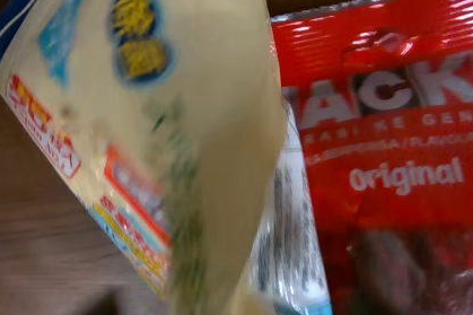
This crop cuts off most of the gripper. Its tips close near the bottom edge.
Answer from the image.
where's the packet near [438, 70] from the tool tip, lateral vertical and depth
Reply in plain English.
6 centimetres to the right, 5 centimetres up and 4 centimetres forward in the hand's frame.
